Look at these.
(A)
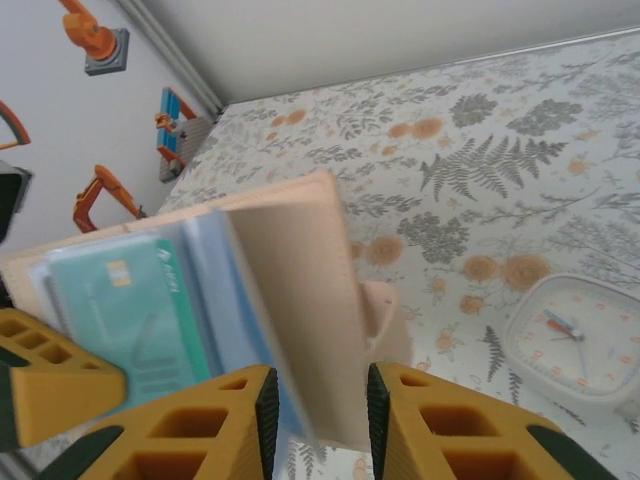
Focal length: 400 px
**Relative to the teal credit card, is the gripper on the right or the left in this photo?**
right

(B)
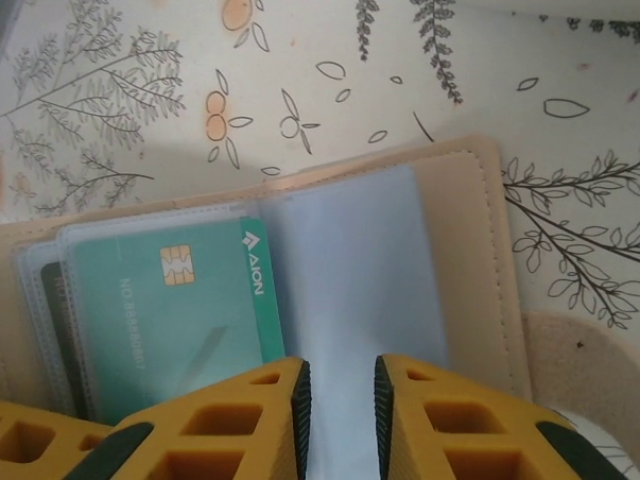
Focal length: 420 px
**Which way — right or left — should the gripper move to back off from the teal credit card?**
right

